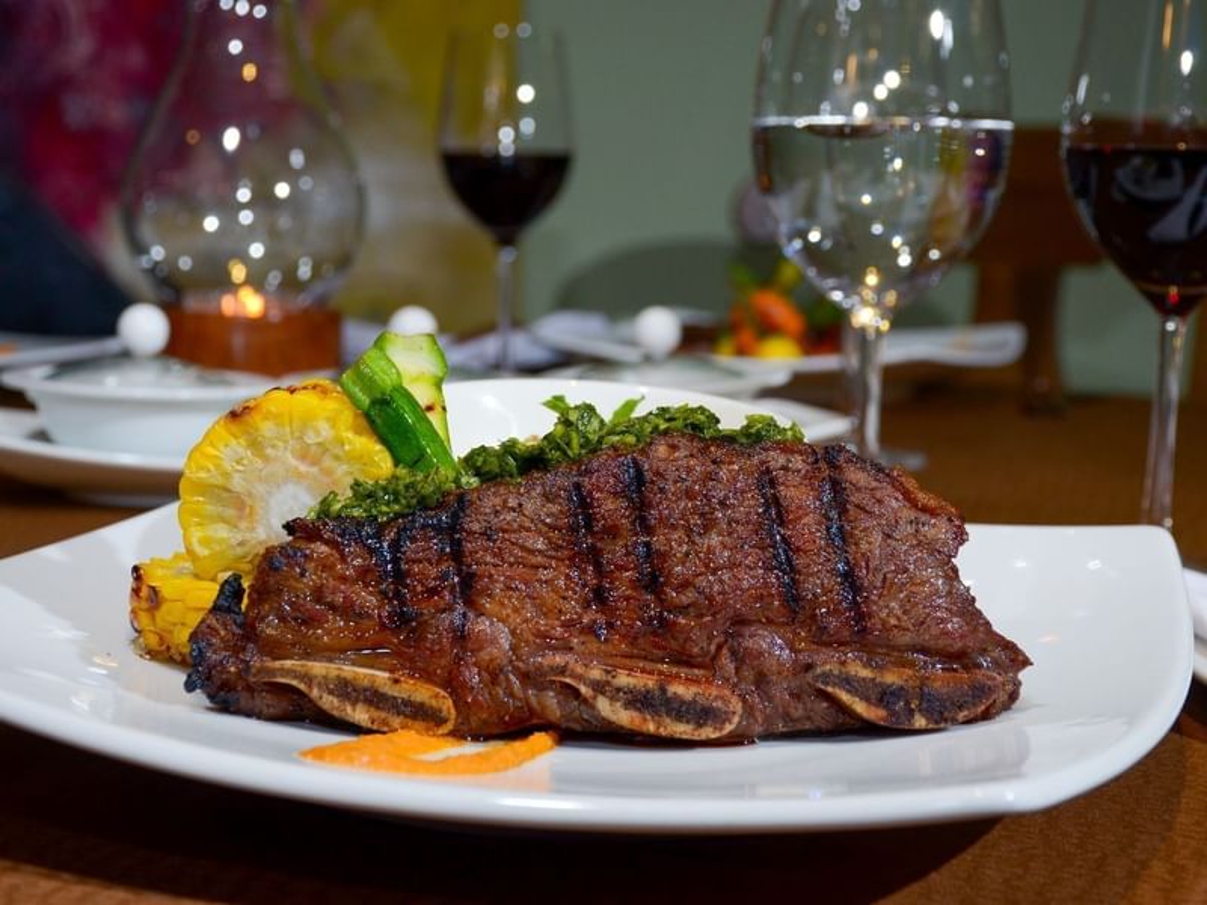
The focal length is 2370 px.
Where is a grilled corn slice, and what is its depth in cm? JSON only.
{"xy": [270, 472], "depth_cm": 59.6}
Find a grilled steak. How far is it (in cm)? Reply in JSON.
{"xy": [622, 604], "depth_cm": 54.2}
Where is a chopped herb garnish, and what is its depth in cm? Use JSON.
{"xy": [540, 454], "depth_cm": 56.8}
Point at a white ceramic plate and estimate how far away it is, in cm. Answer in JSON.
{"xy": [918, 349], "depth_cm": 122.8}
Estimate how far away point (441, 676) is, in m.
0.531
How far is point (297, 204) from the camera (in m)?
1.078
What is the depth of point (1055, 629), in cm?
59.9
